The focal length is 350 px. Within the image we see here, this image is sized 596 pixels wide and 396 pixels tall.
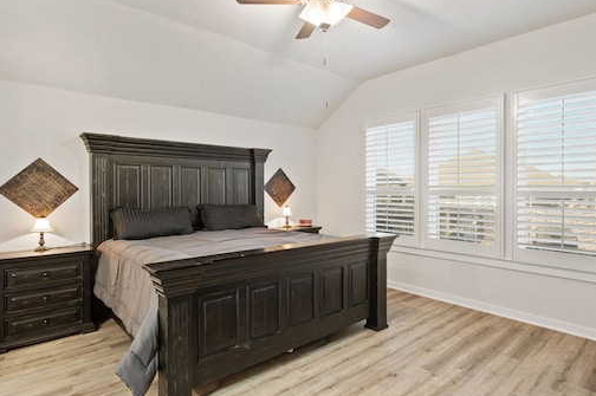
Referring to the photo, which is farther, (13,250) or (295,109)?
(295,109)

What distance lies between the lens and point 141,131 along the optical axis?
13.7 feet

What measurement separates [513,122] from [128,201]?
4204 mm

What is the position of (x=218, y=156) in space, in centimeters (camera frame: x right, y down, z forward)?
(-103, -55, 469)

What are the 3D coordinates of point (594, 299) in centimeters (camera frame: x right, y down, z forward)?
(265, 91, 300)

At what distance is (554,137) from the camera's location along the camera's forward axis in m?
3.17

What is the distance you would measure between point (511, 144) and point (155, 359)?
3.63 meters

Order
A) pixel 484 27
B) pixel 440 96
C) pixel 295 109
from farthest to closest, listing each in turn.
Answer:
pixel 295 109
pixel 440 96
pixel 484 27

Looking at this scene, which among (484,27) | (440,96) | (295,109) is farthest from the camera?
(295,109)

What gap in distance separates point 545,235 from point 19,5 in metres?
4.93

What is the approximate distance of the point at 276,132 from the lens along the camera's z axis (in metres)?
5.39

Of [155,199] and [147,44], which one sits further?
[155,199]

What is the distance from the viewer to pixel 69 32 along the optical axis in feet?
10.4

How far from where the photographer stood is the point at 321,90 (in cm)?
496

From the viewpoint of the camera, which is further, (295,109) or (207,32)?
(295,109)

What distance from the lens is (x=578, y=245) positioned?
304 centimetres

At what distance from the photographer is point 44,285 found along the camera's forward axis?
10.6ft

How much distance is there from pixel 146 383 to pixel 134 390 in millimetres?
64

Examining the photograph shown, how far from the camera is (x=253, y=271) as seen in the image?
2.42 m

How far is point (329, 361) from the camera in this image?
2725 mm

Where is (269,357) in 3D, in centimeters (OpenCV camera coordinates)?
(-20, 113, 255)

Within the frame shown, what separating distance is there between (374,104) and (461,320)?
2996 millimetres

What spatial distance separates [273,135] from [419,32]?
8.54 ft
